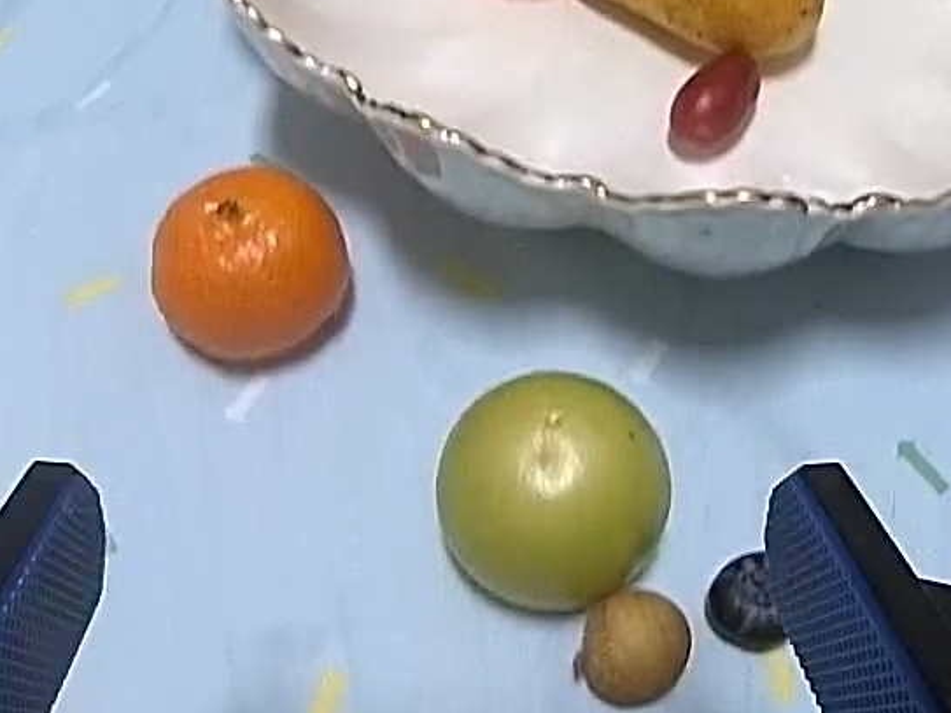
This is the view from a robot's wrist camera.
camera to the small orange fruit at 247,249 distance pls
approximately 9.6 in
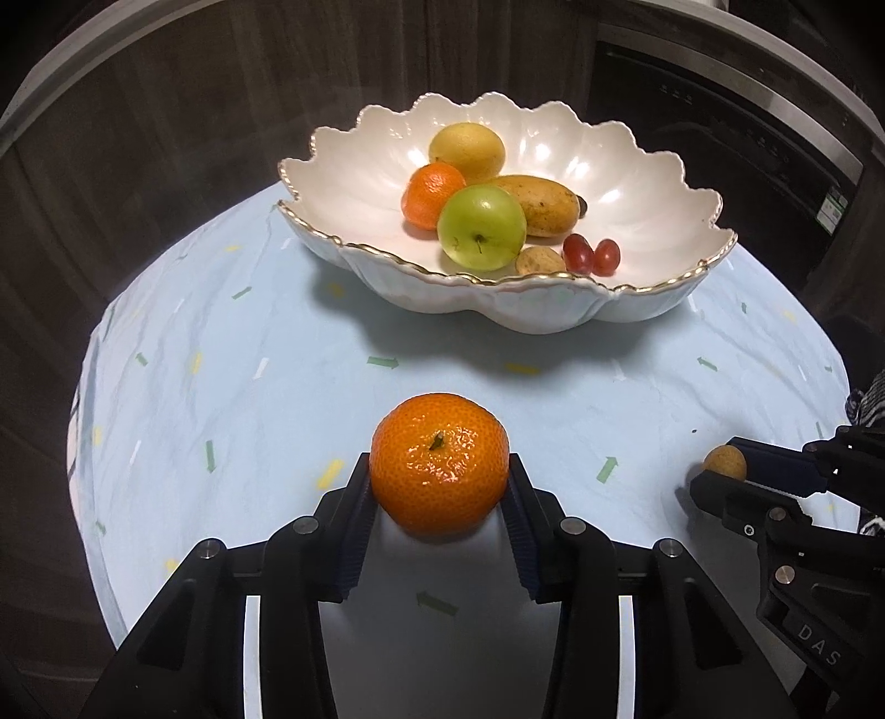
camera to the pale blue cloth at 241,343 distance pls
approximately 6.8 in
